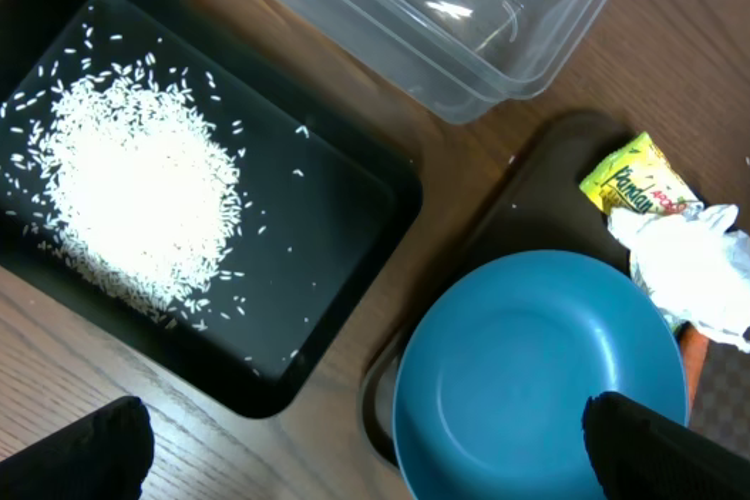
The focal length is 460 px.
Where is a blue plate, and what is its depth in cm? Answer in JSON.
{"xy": [542, 334], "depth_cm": 34.0}
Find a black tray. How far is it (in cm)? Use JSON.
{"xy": [335, 214], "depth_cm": 32.5}
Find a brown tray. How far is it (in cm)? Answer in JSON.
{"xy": [540, 217], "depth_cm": 34.6}
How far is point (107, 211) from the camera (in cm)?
30.2
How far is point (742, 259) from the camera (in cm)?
32.7
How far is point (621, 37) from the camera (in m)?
0.366
